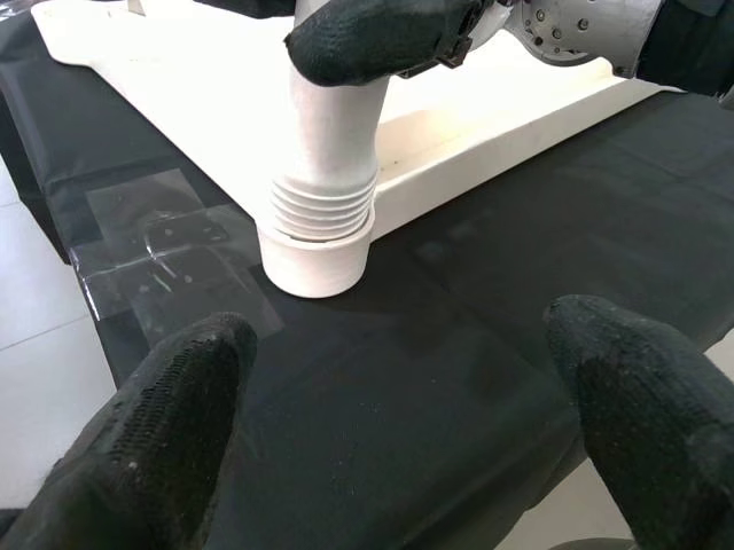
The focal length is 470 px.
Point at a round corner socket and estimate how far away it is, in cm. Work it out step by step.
Location: (304, 268)
Edge pixels: (262, 264), (369, 248)
Span in pixels = √((369 - 262)² + (264 - 248)²) = 108 px
Physical span ≈ 6.4 cm
Depth = focal length × physical span / span in pixels = 470 × 6.4 / 108 = 27.9 cm
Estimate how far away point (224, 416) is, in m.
0.081
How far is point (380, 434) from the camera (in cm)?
22.2
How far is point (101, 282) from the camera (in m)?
0.279
